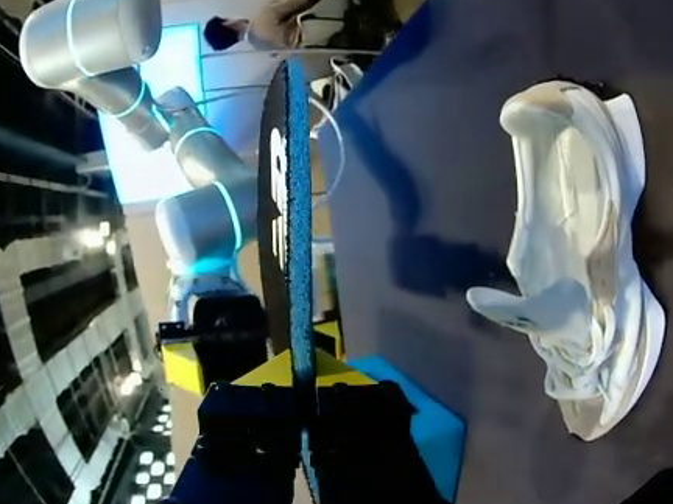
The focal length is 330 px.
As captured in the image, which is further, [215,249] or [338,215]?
[338,215]

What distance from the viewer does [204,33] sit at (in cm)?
150.2

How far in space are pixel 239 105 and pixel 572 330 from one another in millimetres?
2138

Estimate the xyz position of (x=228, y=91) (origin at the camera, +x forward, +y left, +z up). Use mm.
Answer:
(1860, 688, 1036)

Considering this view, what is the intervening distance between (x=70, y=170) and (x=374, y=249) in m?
6.075

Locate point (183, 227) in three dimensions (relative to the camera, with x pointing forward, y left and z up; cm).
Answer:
(38.9, 19.6, 2.9)

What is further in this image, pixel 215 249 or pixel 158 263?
pixel 158 263

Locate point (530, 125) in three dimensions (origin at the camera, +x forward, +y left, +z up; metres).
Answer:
(0.184, -0.134, 0.082)

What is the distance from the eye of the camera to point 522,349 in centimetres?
33.4

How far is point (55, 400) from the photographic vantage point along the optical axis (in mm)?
3290

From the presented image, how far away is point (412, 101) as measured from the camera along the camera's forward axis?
0.482 meters

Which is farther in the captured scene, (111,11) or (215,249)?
(215,249)

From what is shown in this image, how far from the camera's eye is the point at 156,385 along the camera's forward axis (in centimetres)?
601.3

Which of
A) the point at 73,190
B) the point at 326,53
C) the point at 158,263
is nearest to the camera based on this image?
the point at 326,53

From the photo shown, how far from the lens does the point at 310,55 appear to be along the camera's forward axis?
1.829 m

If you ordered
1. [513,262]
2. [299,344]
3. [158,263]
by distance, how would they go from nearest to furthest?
[299,344] < [513,262] < [158,263]

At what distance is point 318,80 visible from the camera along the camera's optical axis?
180.0 centimetres

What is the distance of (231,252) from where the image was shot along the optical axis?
0.433 metres

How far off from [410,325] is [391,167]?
30.3 centimetres

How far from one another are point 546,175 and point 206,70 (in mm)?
1944

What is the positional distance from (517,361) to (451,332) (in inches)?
5.77

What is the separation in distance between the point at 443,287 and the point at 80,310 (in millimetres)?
6198

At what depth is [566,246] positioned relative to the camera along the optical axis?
22.5 cm
